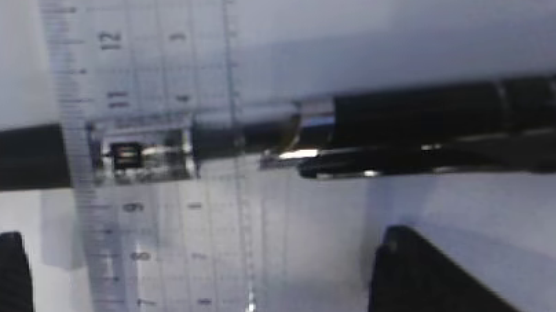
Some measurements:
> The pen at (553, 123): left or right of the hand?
right
